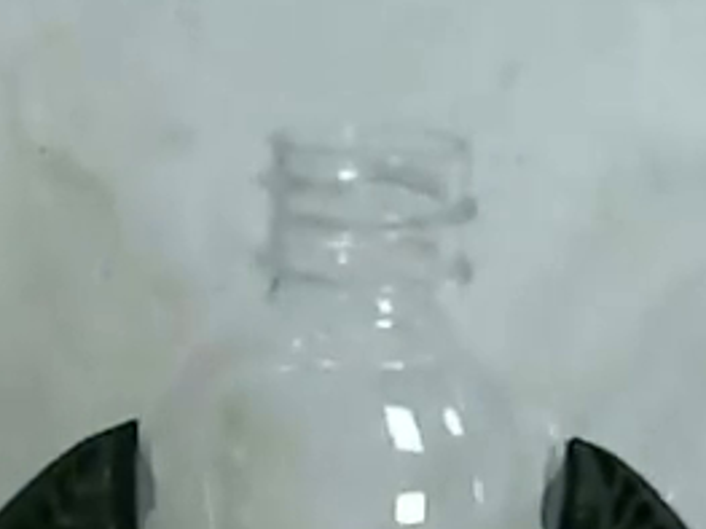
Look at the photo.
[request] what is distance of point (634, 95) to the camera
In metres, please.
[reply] Depth: 0.216 m.
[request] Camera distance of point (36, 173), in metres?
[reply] Looks like 0.211 m.
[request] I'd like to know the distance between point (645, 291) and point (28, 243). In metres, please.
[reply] That's roughly 0.105 m.
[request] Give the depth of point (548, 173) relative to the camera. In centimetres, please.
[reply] Point (548, 173) sits about 21.1 cm away.
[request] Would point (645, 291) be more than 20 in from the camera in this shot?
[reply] no
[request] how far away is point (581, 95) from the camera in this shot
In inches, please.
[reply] Depth: 8.5 in.
